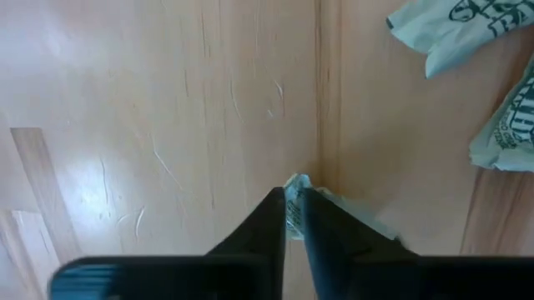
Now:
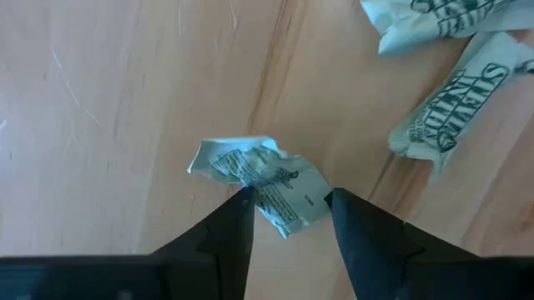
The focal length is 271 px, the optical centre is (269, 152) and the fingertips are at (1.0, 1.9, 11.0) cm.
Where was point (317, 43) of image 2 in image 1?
[360, 82]
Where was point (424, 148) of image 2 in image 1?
[520, 155]
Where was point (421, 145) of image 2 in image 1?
[516, 151]
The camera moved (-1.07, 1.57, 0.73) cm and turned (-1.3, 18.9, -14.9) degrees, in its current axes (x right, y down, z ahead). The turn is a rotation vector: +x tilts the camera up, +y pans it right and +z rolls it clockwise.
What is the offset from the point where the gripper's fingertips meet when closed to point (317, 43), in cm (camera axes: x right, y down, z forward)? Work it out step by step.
In image 1: (360, 82)
Lens distortion: small
Without the rotation = (360, 82) rotated by (1.3, -18.9, 14.9) degrees = (283, 93)
Shift in y = 93 - 43 = 50 px
Pixels from centre = 93 - 152 = -59 px
Depth = (focal length * move down - pixels from centre * move ahead) / shift = (271 * 1.57 - (-59) * 0.73) / 50 = (425.47 - (-43.07)) / 50 = 468.54 / 50 = 9.4 cm
Right of the camera = (x - centre x) * depth / focal length = (317 - 269) * 9.4 / 271 = 1.7 cm
Down from the camera = (y - centre y) * depth / focal length = (43 - 152) * 9.4 / 271 = -3.8 cm
From the fingertips = (right, down, depth) - fingertips = (1.7, -3.8, 9.4) - (1.0, 1.9, 11.0) = (0.7, -5.7, -1.6) cm
Would the fingertips close on that exact spot? no
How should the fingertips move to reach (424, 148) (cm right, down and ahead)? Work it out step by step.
In image 1: (520, 155)
Lens distortion: small
Without the rotation = (520, 155) rotated by (1.3, -18.9, 14.9) degrees = (383, 190)
Shift in y = 190 - 148 = 42 px
Pixels from centre = 190 - 152 = 38 px
Depth = (focal length * move down - pixels from centre * move ahead) / shift = (271 * 1.57 - 38 * 0.73) / 42 = (425.47 - 27.74) / 42 = 397.73 / 42 = 9.5 cm
Right of the camera = (x - centre x) * depth / focal length = (424 - 269) * 9.5 / 271 = 5.4 cm
Down from the camera = (y - centre y) * depth / focal length = (148 - 152) * 9.5 / 271 = -0.1 cm
From the fingertips = (right, down, depth) - fingertips = (5.4, -0.1, 9.5) - (1.0, 1.9, 11.0) = (4.4, -2.0, -1.5) cm
Would the fingertips close on that exact spot? no
